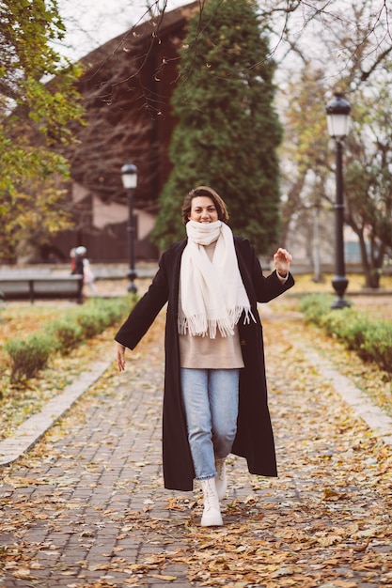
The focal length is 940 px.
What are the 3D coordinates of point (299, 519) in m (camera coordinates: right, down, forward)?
(0.61, 1.34, 5.58)

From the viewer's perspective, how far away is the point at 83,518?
18.7ft

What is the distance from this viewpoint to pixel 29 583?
4.45m

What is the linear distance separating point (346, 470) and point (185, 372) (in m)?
2.11

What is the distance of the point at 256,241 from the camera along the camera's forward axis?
939 inches

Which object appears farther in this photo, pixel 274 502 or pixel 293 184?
pixel 293 184

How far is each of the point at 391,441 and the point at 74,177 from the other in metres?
23.4

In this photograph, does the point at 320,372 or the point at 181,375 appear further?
the point at 320,372

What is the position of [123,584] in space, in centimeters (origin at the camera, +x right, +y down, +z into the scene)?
(-34, 138, 447)

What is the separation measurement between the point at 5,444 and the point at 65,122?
359cm

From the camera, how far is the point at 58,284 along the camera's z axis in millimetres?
25672

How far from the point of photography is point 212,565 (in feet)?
15.4

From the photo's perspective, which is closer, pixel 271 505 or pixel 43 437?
pixel 271 505

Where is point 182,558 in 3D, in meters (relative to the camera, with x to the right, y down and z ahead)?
(-0.07, 1.37, 4.86)

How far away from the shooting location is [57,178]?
27.2 m

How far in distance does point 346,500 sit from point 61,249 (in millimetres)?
35240

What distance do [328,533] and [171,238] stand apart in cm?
2000

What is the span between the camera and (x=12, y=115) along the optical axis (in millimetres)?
11109

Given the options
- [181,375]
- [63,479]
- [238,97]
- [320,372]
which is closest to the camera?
[181,375]

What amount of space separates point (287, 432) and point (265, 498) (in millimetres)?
2561

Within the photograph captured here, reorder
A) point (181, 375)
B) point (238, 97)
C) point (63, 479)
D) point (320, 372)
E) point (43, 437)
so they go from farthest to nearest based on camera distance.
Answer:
1. point (238, 97)
2. point (320, 372)
3. point (43, 437)
4. point (63, 479)
5. point (181, 375)

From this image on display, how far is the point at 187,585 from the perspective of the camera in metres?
4.45

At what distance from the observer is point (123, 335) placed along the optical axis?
18.9 ft
